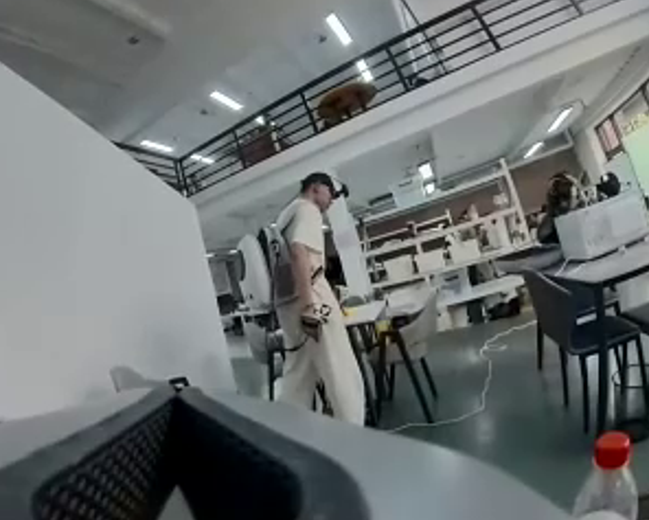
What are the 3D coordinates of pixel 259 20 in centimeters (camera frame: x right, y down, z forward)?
(-72.5, -370.1, 442.1)

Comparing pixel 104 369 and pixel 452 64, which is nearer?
pixel 104 369

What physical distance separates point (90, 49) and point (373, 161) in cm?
494.4

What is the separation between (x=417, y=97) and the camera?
377.4 cm

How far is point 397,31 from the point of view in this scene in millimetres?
6096

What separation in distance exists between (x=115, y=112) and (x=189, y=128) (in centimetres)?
166.5

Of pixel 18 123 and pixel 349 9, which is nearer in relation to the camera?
pixel 18 123

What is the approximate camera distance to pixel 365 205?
7.901 meters

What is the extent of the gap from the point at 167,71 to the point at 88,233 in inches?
179.77

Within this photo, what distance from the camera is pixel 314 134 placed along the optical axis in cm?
412.0

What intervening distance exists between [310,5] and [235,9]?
1192 mm

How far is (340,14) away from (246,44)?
185.6 centimetres

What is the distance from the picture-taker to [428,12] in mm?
4195

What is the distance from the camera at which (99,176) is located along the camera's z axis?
6.341 ft

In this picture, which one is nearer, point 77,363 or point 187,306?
point 77,363

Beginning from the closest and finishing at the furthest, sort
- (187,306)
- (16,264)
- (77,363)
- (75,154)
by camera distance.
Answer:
(16,264), (77,363), (75,154), (187,306)

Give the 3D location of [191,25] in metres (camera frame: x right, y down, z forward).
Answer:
(-1.906, -3.954, 4.448)

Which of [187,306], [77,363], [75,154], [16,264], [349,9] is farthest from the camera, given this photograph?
[349,9]

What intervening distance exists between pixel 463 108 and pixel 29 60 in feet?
21.183

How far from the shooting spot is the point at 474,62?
363.6cm

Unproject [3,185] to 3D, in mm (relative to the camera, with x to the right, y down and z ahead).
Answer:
(-1684, -382, 1181)

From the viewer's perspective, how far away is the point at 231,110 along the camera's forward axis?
21.484ft

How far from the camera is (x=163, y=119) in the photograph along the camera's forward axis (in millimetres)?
5705
